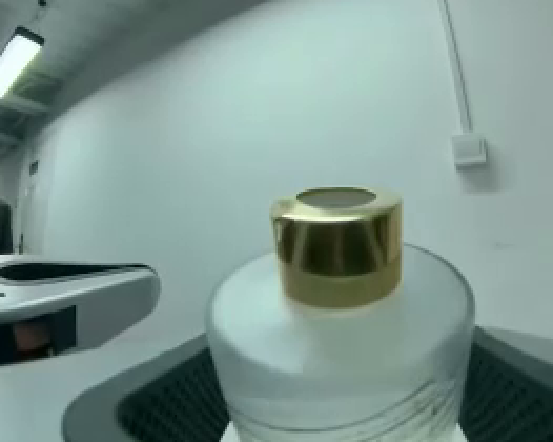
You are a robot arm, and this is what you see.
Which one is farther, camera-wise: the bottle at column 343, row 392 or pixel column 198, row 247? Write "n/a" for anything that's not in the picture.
pixel column 198, row 247

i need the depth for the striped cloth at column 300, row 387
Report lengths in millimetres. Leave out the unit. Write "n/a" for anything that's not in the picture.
n/a

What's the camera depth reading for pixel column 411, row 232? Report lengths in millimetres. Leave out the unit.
824

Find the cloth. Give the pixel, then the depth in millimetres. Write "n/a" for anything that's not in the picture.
n/a

